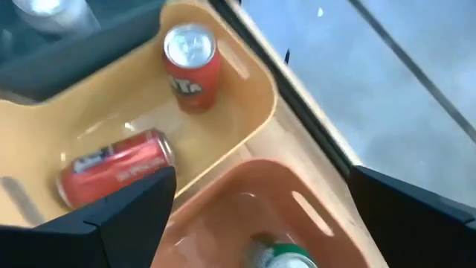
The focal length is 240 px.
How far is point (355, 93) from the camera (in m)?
1.430
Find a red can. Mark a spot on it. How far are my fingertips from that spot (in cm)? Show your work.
Where the fingertips would meet: at (266, 175), depth ≈ 10.9 cm
Red can: at (103, 171), depth ≈ 27.0 cm
Ahead = object depth − fingertip depth = 27.0 − 10.9 = 16.1 cm
Right of the fingertips ≈ -16.8 cm
Down from the fingertips ≈ 2.4 cm
Total distance = √(ahead² + right² + down²) = √(16.1² + (-16.8)² + 2.4²) = 23.4 cm
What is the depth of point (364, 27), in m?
1.580
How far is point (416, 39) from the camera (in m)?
1.616
